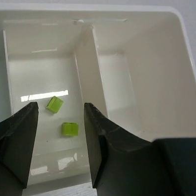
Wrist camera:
From the wrist camera view, how far is the white tray located at (189, 68) from the fingertips? 13.3 cm.
